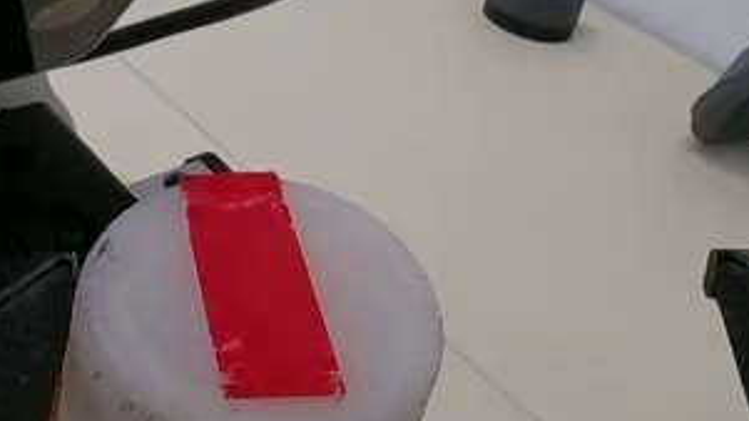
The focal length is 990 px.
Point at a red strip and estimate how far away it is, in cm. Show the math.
Position in the image: (262, 305)
Opposite edges: (205, 300), (309, 276)
Apparent span = √((309 − 205)² + (300 − 276)²) = 107 px
Real span ≈ 1.1 cm
Distance from the camera = focal length × real span / apparent span = 990 × 1.1 / 107 = 10.2 cm
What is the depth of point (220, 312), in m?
0.100
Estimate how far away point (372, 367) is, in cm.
9.8
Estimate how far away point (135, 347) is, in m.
0.097
